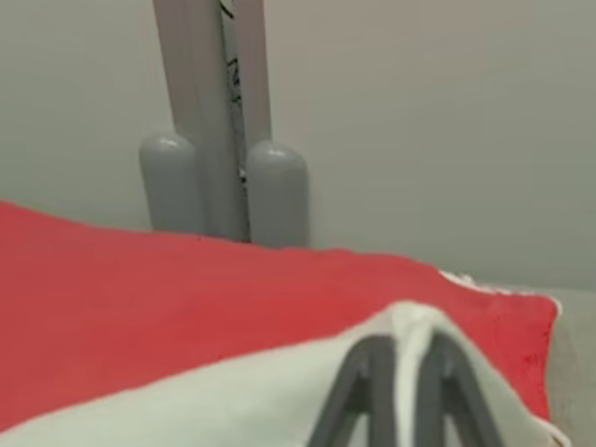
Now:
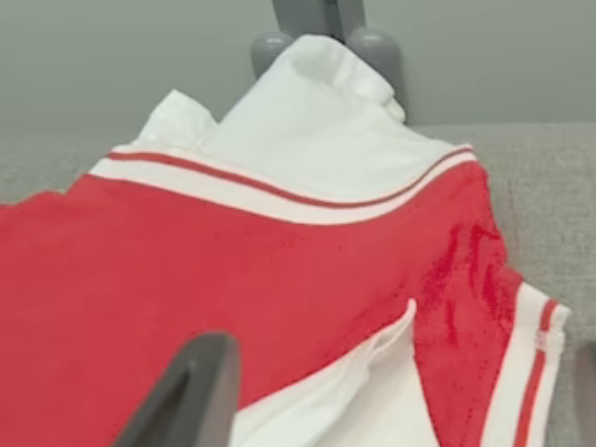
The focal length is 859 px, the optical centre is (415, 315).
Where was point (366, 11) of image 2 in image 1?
[273, 125]
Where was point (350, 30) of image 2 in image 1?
[255, 143]
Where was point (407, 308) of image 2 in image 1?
moved
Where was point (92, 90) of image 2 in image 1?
out of view
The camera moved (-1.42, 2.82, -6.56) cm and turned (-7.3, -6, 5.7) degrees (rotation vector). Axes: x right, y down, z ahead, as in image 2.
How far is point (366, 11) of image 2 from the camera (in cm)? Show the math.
Match in image 1: (273, 125)
Lens distortion: small
Without the rotation = (273, 125) rotated by (7.3, 6, -5.7) degrees = (337, 21)
Shift in x = 337 − 366 = -29 px
Pixels from centre = 337 − 415 = -78 px
Depth = (focal length × move right − pixels from centre × move ahead) ÷ shift = (859 × (-1.42) − (-78) × (-6.56)) ÷ (-29) = (-1219.78 − 511.68) ÷ (-29) = -1731.46 ÷ (-29) = 59.7 cm
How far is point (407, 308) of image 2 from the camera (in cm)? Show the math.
Match in image 1: it moved, so can't triangulate
Estimated depth ≈ 25.5 cm
